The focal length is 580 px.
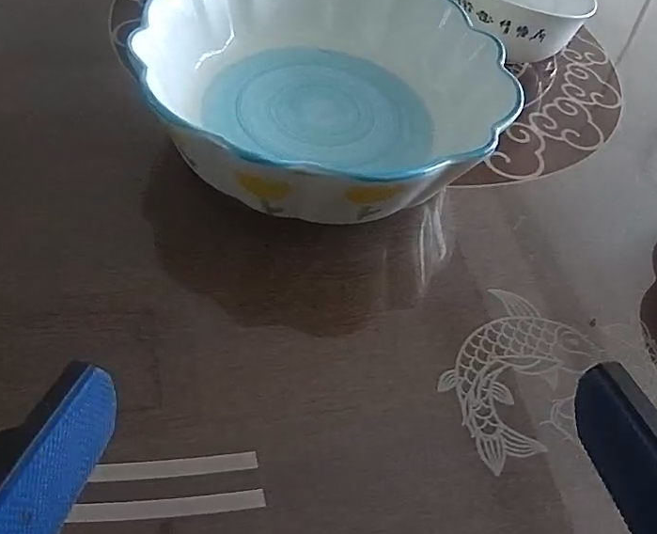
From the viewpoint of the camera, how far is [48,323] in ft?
0.661

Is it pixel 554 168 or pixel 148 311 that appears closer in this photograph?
pixel 148 311

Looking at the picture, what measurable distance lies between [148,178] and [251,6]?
119 mm

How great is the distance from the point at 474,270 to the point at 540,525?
11.4cm

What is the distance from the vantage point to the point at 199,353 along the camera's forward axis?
20.6 cm

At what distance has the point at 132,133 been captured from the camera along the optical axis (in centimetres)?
26.7

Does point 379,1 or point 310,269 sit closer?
point 310,269

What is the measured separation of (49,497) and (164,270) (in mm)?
146

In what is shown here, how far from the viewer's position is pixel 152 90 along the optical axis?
0.674ft

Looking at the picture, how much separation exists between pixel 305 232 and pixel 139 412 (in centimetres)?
10.3

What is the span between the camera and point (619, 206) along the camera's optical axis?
29.2 cm

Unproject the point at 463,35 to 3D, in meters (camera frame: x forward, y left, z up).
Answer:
(0.281, -0.071, 0.121)

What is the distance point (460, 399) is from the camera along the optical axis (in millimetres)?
211

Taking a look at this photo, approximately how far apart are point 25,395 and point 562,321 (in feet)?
0.713

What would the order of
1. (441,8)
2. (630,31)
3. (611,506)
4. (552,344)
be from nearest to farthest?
(611,506)
(552,344)
(441,8)
(630,31)

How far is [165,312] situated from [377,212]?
0.091 metres

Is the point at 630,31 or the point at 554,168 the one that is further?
the point at 630,31

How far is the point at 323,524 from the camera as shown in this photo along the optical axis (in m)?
0.176

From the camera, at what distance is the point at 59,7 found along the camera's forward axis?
0.329 meters

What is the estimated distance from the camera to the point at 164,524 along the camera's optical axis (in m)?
0.168

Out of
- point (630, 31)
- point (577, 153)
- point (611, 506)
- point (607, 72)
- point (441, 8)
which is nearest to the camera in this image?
point (611, 506)

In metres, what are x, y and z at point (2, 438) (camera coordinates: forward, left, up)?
(0.083, 0.054, -0.030)

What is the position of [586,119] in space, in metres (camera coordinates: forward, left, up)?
(0.339, -0.167, 0.092)
